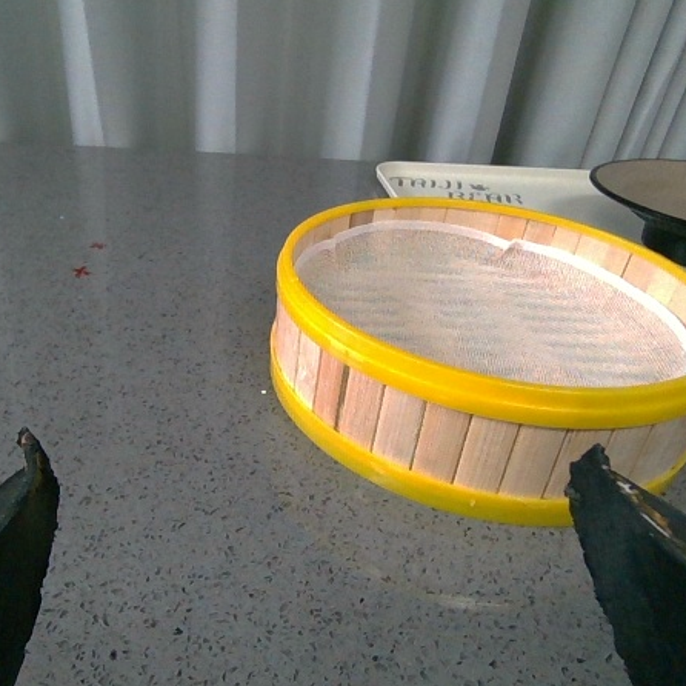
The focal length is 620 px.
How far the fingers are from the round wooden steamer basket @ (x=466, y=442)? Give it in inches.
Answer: 6.3 in.
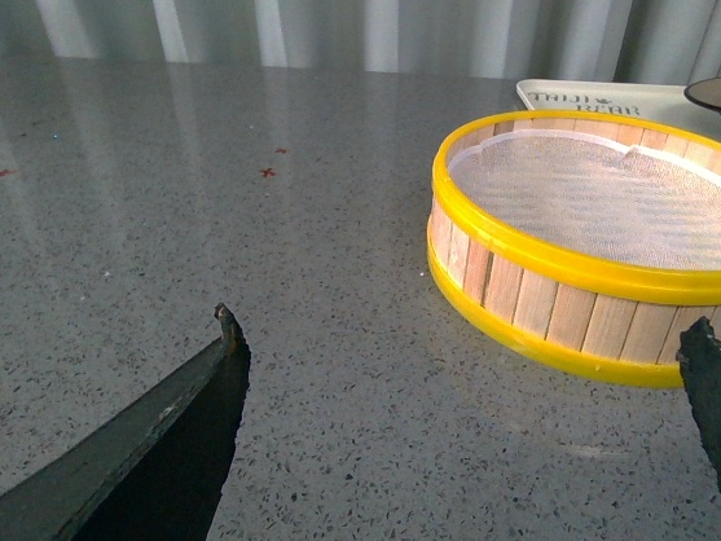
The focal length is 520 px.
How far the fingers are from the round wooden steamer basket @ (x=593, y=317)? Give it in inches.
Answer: 6.3 in.
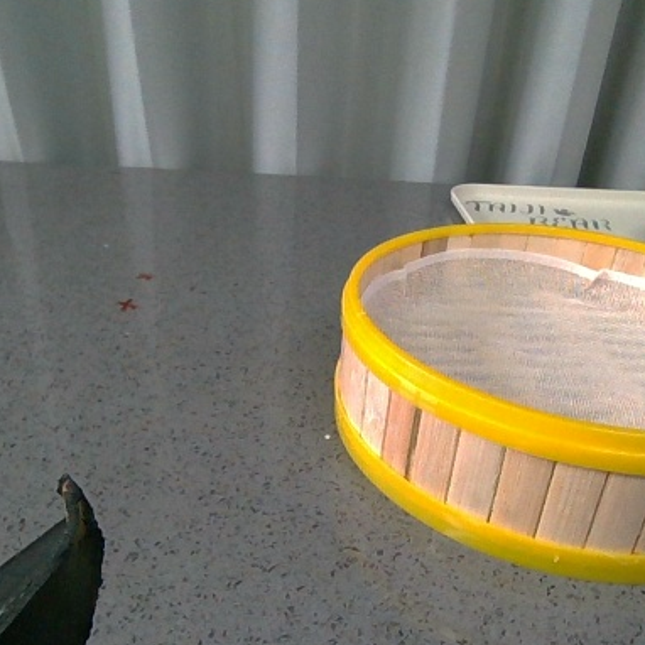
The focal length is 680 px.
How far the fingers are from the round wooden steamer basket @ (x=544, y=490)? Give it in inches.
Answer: 6.3 in.
